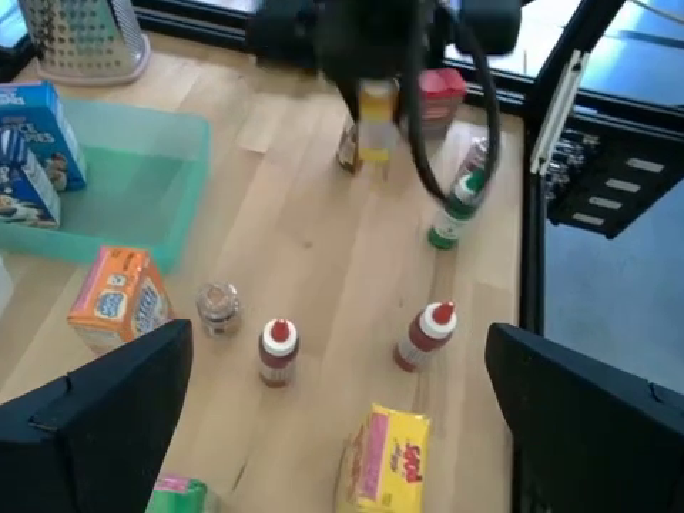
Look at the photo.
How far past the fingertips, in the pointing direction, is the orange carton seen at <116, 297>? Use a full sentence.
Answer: The axial distance from the jaws to the orange carton seen at <116, 297> is 8.6 inches.
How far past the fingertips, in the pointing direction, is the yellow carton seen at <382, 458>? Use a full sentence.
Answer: The axial distance from the jaws to the yellow carton seen at <382, 458> is 5.5 inches.
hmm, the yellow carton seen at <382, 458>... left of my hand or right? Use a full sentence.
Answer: The yellow carton seen at <382, 458> is positioned to the gripper's right.
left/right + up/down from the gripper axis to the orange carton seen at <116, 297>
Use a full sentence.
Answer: It's 5.7 inches left and 3.5 inches down in the gripper's frame.
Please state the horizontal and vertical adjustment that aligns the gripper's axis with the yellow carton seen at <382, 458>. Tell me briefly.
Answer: You'd move 1.8 inches right and 6.5 inches down.
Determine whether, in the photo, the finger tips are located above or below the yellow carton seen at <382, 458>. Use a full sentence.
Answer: In the photo, the finger tips are above the yellow carton seen at <382, 458>.
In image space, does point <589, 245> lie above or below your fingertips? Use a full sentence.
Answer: Point <589, 245> appears above the fingertips in the image.
